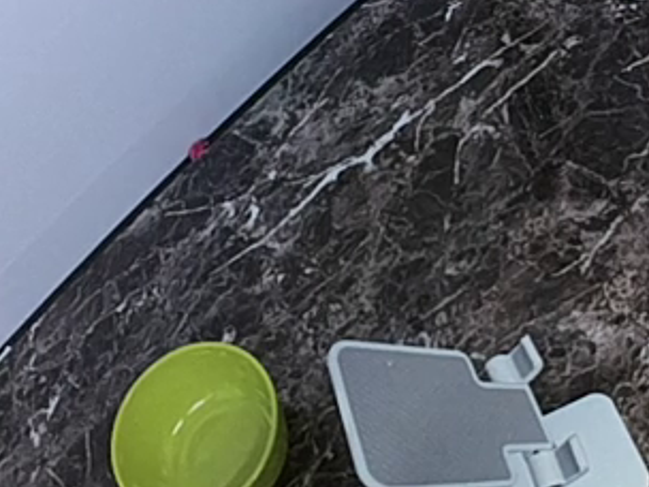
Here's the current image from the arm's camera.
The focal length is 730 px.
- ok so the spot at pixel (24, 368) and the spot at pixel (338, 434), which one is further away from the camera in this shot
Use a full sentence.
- As for the spot at pixel (24, 368) and the spot at pixel (338, 434), the farther away is the spot at pixel (24, 368).
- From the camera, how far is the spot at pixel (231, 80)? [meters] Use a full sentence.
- The camera is separated from the spot at pixel (231, 80) by 0.664 metres.
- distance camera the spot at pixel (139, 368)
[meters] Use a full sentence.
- In this image, the depth of the spot at pixel (139, 368) is roughly 0.523 metres.
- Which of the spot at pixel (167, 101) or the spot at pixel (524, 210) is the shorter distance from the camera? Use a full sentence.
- For the spot at pixel (167, 101) versus the spot at pixel (524, 210), closer to the camera is the spot at pixel (524, 210).
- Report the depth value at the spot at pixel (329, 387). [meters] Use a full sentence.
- In camera coordinates, the spot at pixel (329, 387) has a depth of 0.456 metres.
